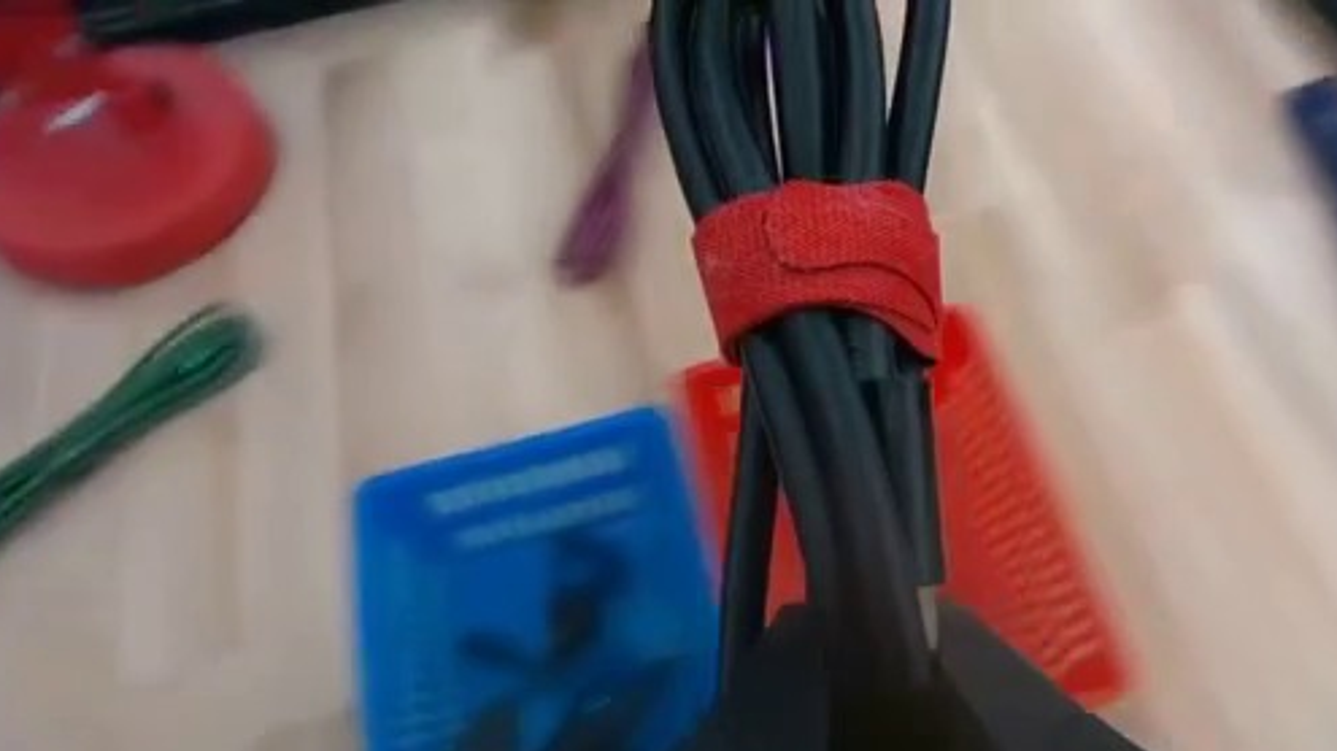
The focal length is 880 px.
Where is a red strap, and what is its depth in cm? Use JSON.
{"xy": [817, 244], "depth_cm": 8.9}
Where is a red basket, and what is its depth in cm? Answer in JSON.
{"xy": [1019, 579], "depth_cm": 31.8}
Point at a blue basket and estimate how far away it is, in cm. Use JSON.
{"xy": [474, 517], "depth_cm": 32.6}
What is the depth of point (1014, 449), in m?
0.310
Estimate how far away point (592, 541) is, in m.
0.342
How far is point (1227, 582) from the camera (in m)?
0.331
